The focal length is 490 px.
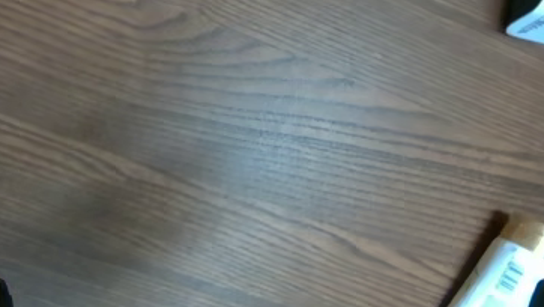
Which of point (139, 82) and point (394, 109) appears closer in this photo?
point (139, 82)

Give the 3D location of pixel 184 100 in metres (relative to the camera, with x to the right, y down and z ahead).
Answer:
(-0.069, -0.042, 0.379)

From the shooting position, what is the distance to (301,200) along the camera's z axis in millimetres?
398

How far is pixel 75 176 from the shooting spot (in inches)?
14.37

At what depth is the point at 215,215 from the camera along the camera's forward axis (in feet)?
1.265

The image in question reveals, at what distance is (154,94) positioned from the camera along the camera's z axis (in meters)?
0.374

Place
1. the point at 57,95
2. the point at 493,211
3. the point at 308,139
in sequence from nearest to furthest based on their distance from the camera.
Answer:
the point at 57,95 < the point at 308,139 < the point at 493,211

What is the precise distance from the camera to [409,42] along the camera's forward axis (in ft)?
1.357

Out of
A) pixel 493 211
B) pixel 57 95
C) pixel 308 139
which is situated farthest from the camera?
pixel 493 211

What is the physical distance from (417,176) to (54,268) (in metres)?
0.297

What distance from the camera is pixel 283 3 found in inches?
15.44

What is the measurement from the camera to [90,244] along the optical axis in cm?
36.8

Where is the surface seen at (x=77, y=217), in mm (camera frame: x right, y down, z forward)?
(-147, 48, 366)

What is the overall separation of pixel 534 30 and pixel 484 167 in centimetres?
12.3

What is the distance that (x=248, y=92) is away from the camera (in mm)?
388

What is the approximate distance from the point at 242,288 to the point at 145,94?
0.559 feet

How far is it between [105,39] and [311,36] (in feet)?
0.533

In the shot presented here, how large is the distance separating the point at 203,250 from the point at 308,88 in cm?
15.4

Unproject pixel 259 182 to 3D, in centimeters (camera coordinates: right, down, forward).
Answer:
(-1.0, 2.3, 39.1)

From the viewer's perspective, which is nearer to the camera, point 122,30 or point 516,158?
point 122,30

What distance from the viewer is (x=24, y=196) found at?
358 mm

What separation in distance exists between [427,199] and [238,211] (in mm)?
162

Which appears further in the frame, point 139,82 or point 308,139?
point 308,139
